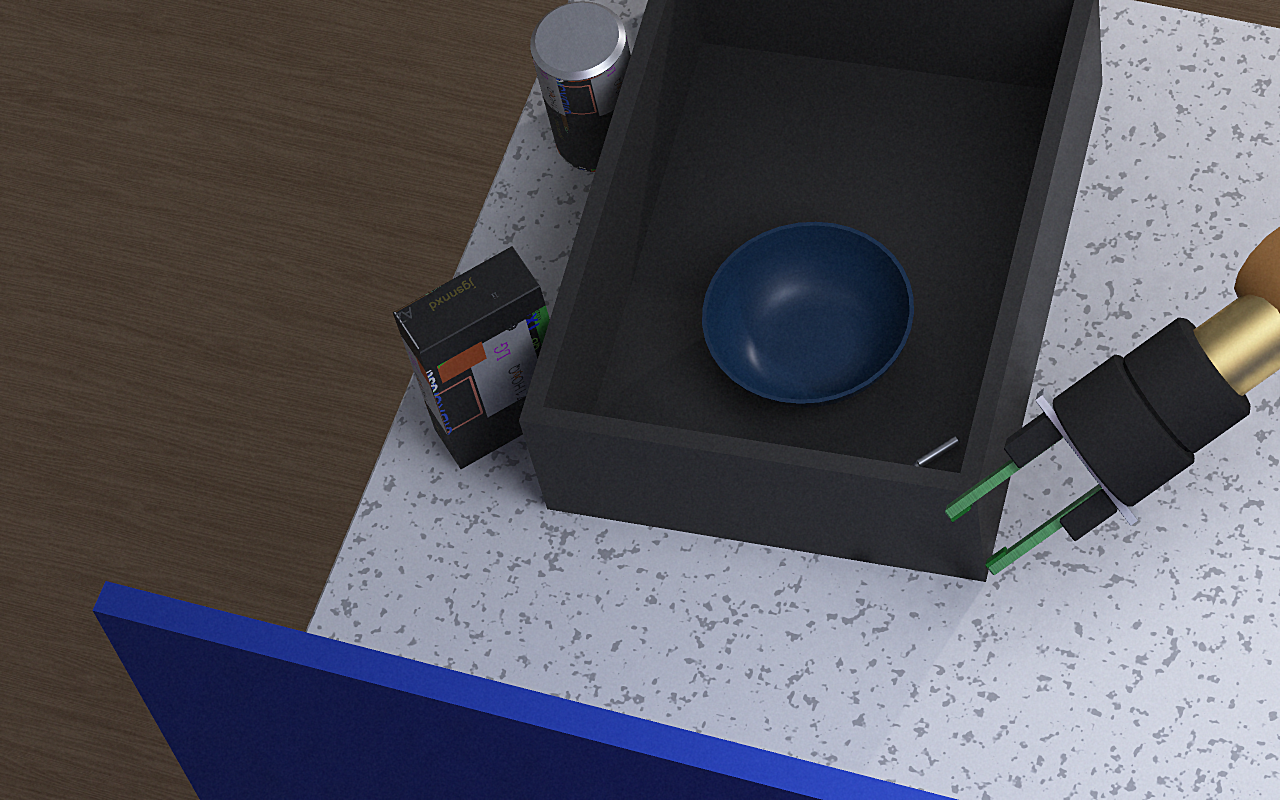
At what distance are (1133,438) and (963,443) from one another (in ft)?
0.900

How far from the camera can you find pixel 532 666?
96.24 inches

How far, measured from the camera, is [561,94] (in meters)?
2.552

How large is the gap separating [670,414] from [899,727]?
0.926ft

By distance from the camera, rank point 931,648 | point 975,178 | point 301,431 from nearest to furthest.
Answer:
point 931,648 < point 975,178 < point 301,431

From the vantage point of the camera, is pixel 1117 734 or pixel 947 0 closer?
pixel 1117 734

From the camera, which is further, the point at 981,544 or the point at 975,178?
the point at 975,178

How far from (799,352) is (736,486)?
0.529 feet

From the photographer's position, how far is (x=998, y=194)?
8.457ft

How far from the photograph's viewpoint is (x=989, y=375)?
2.371 meters

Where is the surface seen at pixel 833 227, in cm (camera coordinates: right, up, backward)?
(13.1, 11.7, -252.6)

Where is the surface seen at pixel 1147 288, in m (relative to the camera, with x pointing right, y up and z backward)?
(0.344, 0.076, -2.527)

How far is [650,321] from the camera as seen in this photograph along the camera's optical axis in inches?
100.90

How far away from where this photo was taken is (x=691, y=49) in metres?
2.644

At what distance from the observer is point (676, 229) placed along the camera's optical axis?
259.8 cm

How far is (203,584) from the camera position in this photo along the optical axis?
342.5 centimetres

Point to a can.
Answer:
(580, 76)

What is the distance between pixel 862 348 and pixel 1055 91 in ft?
0.712
